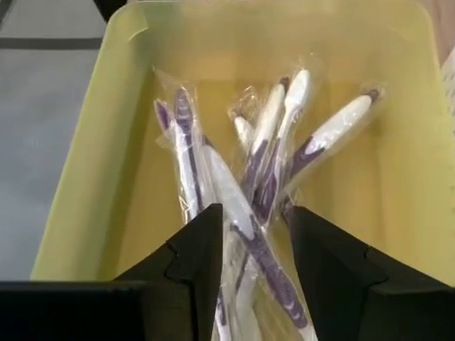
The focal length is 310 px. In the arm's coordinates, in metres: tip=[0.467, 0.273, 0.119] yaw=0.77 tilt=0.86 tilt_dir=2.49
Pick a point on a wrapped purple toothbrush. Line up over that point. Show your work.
Wrapped purple toothbrush: pixel (248, 221)
Spot straight below the gripper: (270, 261)
Gap right in the picture ≈ -0.010 m
Gap up in the picture ≈ 0.020 m
Picture right, in the arm's axes = (cos(yaw), sin(yaw)) = (cos(0.77), sin(0.77)) = (0.718, 0.696)
Picture up, in the arm's axes = (-sin(yaw), cos(yaw)) = (-0.696, 0.718)
Move = gap right * picture right + gap up * picture up = -0.010 * (0.718, 0.696) + 0.020 * (-0.696, 0.718) = (-0.021, 0.007) m
New position = tip + move = (0.467, 0.273) + (-0.021, 0.007) = (0.446, 0.280) m
Distance to move = sqrt((-0.021)^2 + 0.007^2) = 0.022 m
Lined up to begin with (within 0.02 m)? 0.022 >= 0.02, so no
